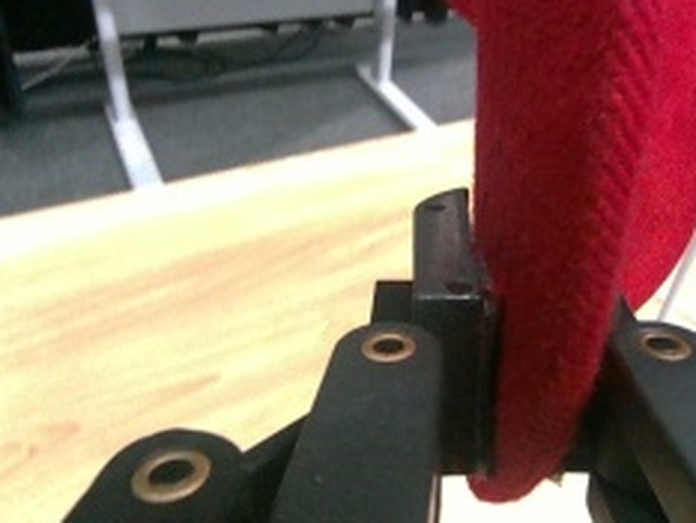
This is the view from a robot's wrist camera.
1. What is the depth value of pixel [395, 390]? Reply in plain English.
It's about 69 mm away.
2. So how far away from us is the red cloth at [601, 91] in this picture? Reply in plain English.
Roughly 61 mm.
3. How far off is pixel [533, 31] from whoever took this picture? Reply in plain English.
I'd estimate 63 mm.
